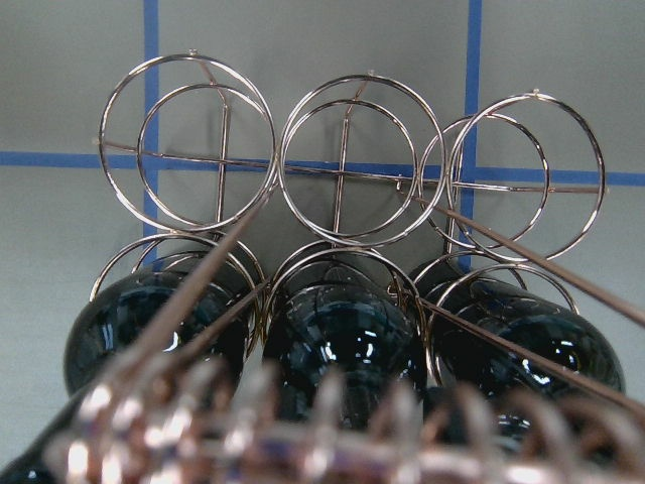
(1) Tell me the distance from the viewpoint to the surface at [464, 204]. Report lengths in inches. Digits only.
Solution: 14.0
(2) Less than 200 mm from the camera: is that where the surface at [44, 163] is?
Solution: No
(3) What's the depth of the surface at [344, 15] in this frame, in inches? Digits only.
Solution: 13.3
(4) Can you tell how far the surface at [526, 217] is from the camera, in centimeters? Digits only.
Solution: 35.9
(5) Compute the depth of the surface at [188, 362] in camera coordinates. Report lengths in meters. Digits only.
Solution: 0.172
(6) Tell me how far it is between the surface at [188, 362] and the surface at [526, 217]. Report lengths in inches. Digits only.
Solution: 11.2
